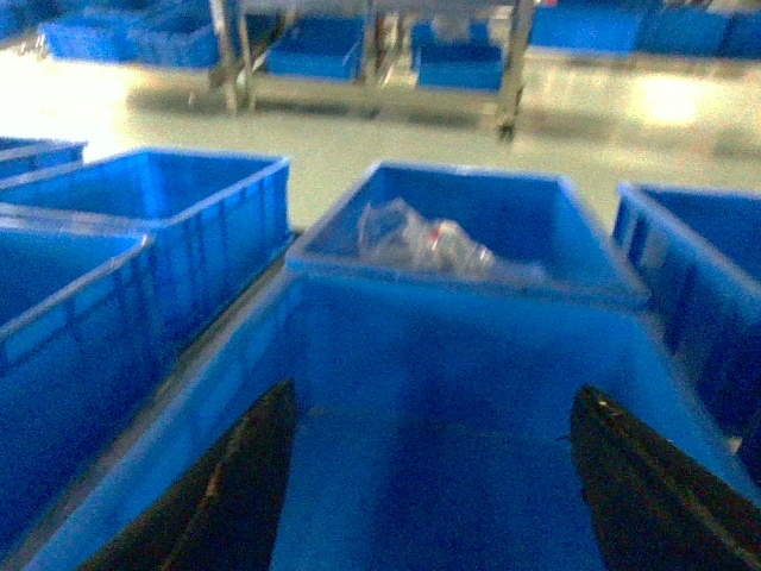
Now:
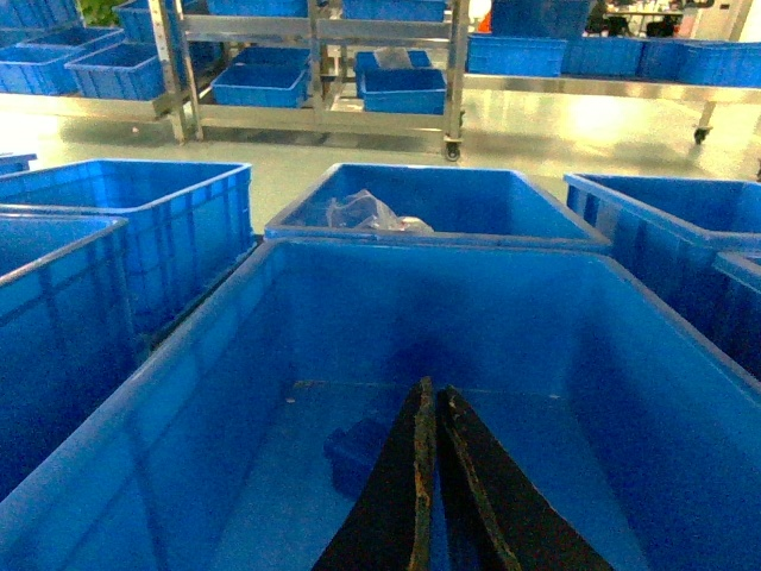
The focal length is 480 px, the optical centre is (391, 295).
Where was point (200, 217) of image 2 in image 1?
[233, 221]
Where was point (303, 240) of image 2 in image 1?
[323, 274]
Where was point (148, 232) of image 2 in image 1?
[178, 244]
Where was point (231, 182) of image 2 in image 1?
[267, 183]
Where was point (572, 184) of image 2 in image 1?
[623, 201]
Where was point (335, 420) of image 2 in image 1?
[344, 456]
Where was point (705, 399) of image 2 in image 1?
hidden
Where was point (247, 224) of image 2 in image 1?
[284, 221]
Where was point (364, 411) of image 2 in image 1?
[374, 448]
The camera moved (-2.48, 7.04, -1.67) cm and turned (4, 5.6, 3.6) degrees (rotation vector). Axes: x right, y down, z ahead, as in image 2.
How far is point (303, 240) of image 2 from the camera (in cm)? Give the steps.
Match in image 1: (323, 274)
Lens distortion: small
With the camera's turn undone = (323, 274) rotated by (-4, -5.6, -3.6) degrees = (274, 313)
Parallax in y = 313 - 240 = 73 px
Pixels from centre = 313 - 295 = 18 px
Depth = (focal length * move down - pixels from centre * move ahead) / parallax = (480 * 7.04 - 18 * (-1.67)) / 73 = (3379.2 - (-30.06)) / 73 = 3409.26 / 73 = 46.7 cm
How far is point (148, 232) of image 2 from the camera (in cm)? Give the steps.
Match in image 1: (178, 244)
Lens distortion: small
With the camera's turn undone = (178, 244) rotated by (-4, -5.6, -3.6) degrees = (118, 292)
Parallax in y = 292 - 232 = 60 px
Pixels from centre = 292 - 295 = -3 px
Depth = (focal length * move down - pixels from centre * move ahead) / parallax = (480 * 7.04 - (-3) * (-1.67)) / 60 = (3379.2 - 5.01) / 60 = 3374.19 / 60 = 56.2 cm
